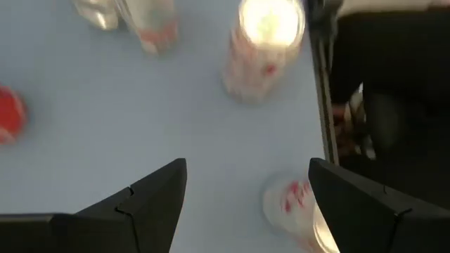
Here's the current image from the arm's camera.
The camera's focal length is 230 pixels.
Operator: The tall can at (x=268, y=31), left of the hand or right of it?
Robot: Right.
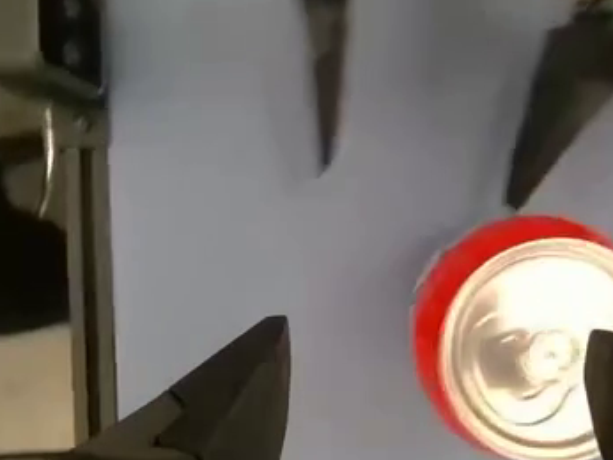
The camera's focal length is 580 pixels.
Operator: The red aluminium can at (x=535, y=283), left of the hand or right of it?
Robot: Right.
